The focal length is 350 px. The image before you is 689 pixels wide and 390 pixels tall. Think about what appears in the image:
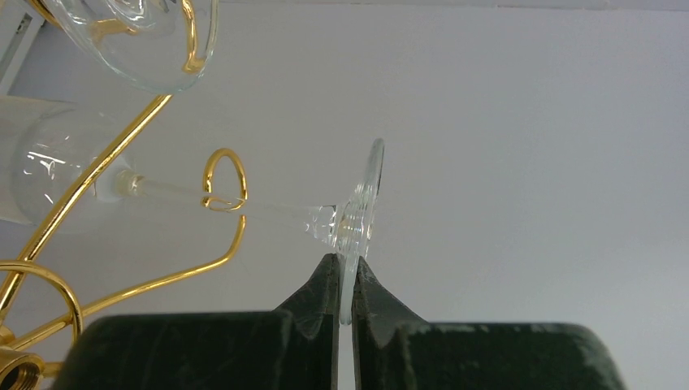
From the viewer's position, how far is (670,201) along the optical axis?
33.7 centimetres

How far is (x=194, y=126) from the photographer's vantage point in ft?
1.27

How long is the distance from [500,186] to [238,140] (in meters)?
0.27

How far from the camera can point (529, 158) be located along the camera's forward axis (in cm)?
35.4

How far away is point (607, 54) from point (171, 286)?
0.51 meters

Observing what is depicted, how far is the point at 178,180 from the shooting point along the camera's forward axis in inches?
14.40

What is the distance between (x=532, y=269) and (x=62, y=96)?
21.48 inches

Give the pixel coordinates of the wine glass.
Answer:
[367,190]

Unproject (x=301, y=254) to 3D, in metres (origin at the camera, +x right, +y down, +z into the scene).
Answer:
(-0.045, 0.050, 0.321)

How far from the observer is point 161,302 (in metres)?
0.32

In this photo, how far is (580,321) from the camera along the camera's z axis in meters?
0.31

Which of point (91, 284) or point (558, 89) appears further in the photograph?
point (558, 89)

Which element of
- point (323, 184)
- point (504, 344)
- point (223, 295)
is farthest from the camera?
point (323, 184)

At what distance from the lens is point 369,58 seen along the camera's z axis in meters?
0.40

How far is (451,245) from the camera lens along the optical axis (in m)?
0.33

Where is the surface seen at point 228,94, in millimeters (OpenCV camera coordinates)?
(-138, -119, 396)

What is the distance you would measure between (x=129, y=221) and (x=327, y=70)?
0.26 meters

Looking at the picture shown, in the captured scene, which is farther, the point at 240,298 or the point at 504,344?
the point at 240,298
